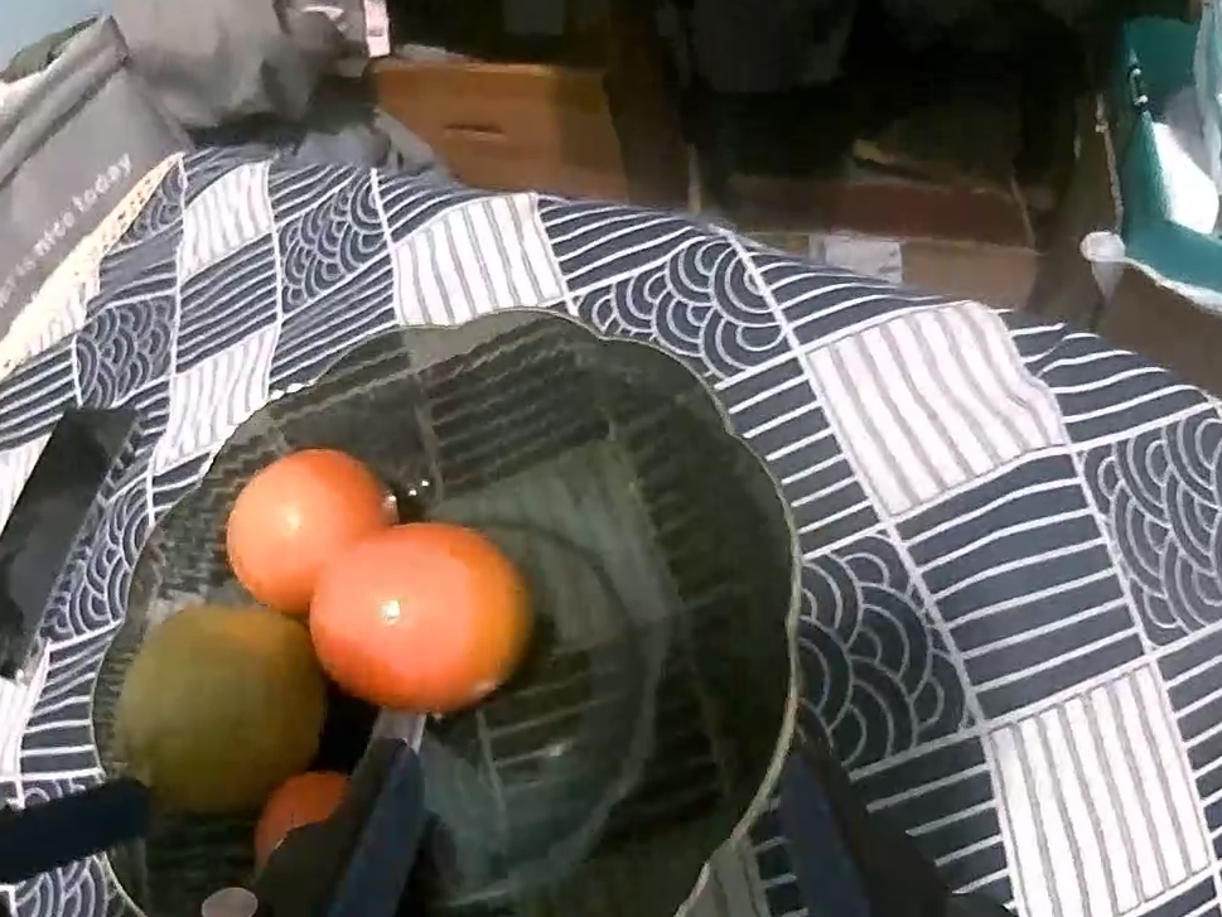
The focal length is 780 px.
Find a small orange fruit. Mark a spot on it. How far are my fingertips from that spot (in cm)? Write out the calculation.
Where the fingertips would meet: pixel (602, 779), depth ≈ 12.9 cm
Small orange fruit: pixel (423, 617), depth ≈ 21.1 cm
Ahead = object depth − fingertip depth = 21.1 − 12.9 = 8.2 cm
Right of the fingertips ≈ -4.9 cm
Down from the fingertips ≈ -2.2 cm
Distance = √(ahead² + right² + down²) = √(8.2² + (-4.9)² + (-2.2)²) = 9.8 cm
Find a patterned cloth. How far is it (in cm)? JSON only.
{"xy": [1116, 645], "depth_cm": 20.1}
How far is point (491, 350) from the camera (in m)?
0.297
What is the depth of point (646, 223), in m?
0.310
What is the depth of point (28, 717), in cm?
28.4
